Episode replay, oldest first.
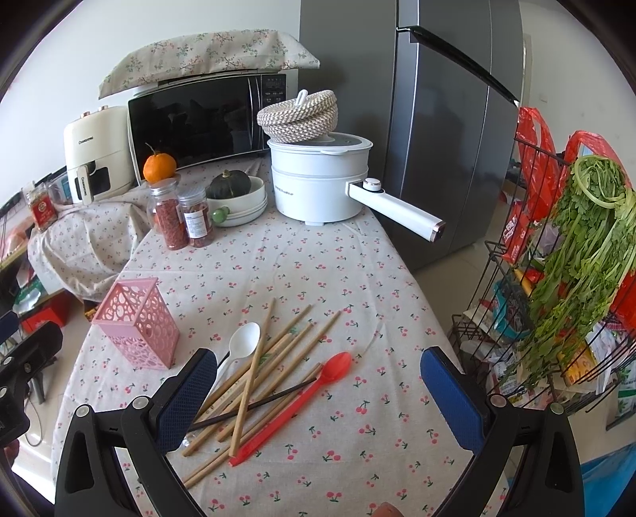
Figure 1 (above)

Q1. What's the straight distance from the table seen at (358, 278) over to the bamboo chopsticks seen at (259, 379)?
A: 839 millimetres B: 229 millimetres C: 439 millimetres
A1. B: 229 millimetres

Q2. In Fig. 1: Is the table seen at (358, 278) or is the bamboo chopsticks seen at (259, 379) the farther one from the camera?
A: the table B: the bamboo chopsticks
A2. A: the table

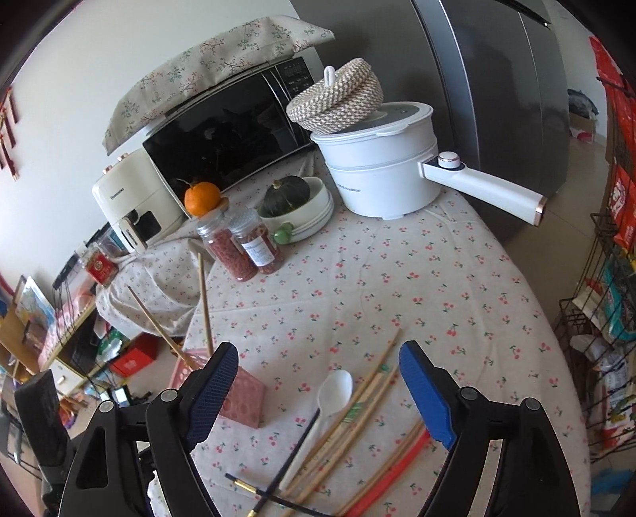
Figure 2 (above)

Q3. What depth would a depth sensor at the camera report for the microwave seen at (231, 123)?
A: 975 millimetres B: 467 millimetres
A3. B: 467 millimetres

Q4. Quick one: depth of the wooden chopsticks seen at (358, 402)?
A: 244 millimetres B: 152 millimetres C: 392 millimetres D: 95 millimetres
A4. A: 244 millimetres

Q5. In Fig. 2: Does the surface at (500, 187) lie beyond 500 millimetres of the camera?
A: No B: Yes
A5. A: No

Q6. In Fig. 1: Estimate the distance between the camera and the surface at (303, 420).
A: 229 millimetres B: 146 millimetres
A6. A: 229 millimetres

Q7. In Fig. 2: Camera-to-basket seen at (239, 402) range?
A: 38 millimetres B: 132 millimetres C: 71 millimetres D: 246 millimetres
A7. D: 246 millimetres

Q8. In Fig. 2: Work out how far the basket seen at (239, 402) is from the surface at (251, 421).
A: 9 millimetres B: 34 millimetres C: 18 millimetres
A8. B: 34 millimetres

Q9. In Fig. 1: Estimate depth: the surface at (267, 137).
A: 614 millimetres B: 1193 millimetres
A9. A: 614 millimetres

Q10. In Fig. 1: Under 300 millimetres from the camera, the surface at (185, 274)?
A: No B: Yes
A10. A: No

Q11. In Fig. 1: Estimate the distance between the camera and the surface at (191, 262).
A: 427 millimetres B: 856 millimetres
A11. A: 427 millimetres

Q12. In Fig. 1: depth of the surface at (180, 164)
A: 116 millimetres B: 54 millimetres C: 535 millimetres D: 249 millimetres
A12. C: 535 millimetres

